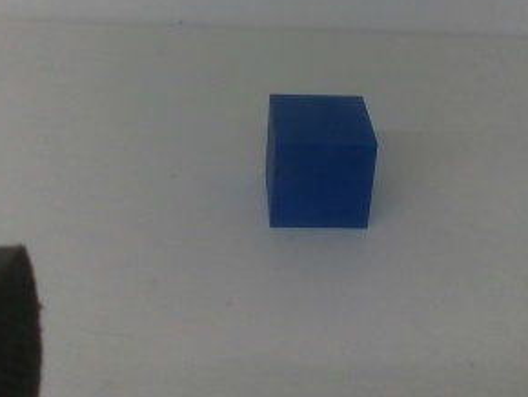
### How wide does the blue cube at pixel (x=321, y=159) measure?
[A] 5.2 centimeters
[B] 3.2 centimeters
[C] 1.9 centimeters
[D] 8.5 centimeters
[A] 5.2 centimeters

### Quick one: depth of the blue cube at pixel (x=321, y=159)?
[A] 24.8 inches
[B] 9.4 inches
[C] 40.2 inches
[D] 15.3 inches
[D] 15.3 inches

